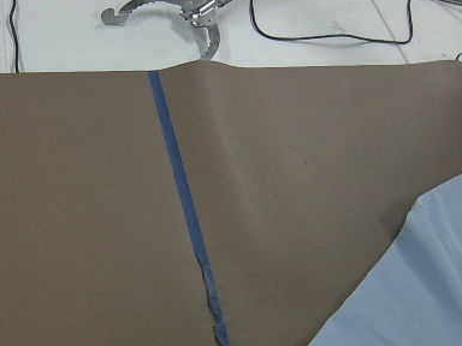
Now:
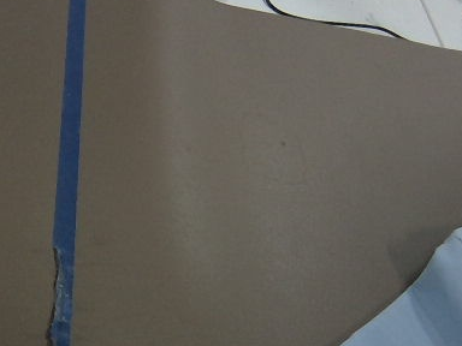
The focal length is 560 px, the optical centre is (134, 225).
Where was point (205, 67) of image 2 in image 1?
[246, 120]
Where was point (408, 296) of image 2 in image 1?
[395, 245]
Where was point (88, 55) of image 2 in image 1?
[175, 130]
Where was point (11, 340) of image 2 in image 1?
[191, 311]
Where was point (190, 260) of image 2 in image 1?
[269, 249]
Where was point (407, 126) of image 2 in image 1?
[378, 132]
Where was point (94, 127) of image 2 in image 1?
[194, 178]
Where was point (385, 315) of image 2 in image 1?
[383, 259]
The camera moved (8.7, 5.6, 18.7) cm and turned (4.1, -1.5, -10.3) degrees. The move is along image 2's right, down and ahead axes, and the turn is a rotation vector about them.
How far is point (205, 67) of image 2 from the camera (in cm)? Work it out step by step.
Same point in image 1: (246, 120)
Lens distortion: small
Corrected for the turn = (246, 120) rotated by (-4.1, 1.5, 10.3) degrees = (273, 183)
Parallax in y = 183 - 67 = 116 px
Pixels from centre = 183 - 225 = -42 px
Depth = (focal length * move down - pixels from centre * move ahead) / parallax = (560 * 5.6 - (-42) * 18.7) / 116 = (3136 - (-785.4)) / 116 = 3921.4 / 116 = 33.8 cm
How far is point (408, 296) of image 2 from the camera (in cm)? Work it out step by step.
Same point in image 1: (395, 245)
Lens distortion: small
Corrected for the turn = (395, 245) rotated by (-4.1, 1.5, 10.3) degrees = (404, 334)
Parallax in y = 334 - 296 = 38 px
Pixels from centre = 334 - 225 = 109 px
Depth = (focal length * move down - pixels from centre * move ahead) / parallax = (560 * 5.6 - 109 * 18.7) / 38 = (3136 - 2038.3) / 38 = 1097.7 / 38 = 28.9 cm
